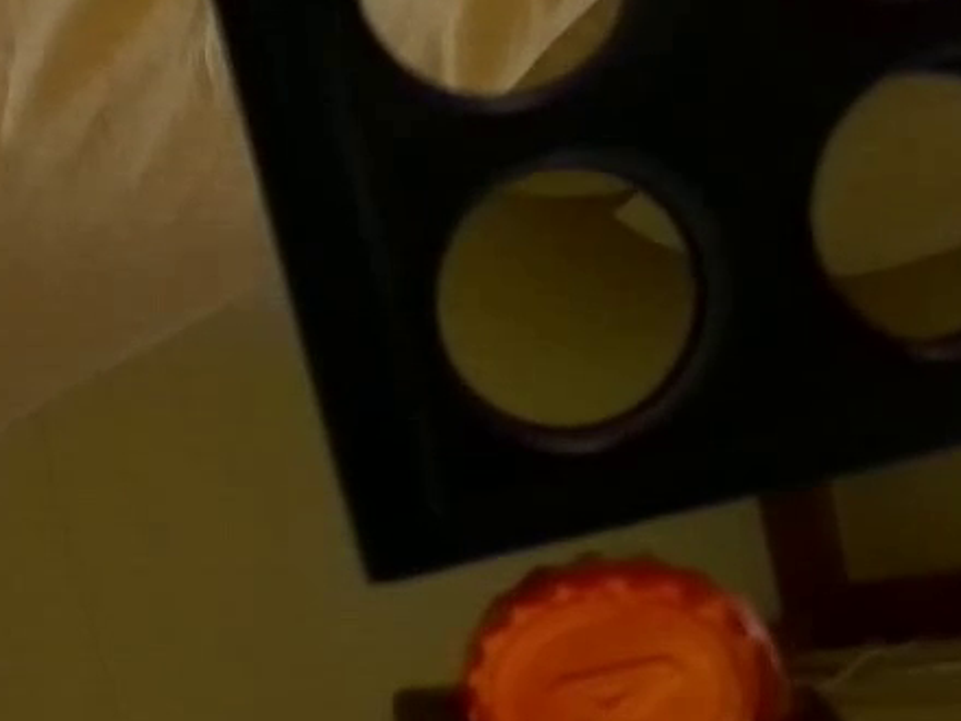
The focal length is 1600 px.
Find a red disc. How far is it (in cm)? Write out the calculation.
Location: (617, 693)
Endpoints: (464, 694), (787, 694)
Size in pixels = 787 − 464 = 323 px
True size ≈ 3.2 cm
Distance from the camera = focal length × true size ÷ size in pixels = 1600 × 3.2 ÷ 323 = 15.9 cm
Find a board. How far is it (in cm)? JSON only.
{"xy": [719, 75], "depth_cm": 14.2}
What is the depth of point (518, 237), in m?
1.78
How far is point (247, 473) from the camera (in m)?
1.59
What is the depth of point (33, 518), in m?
1.46
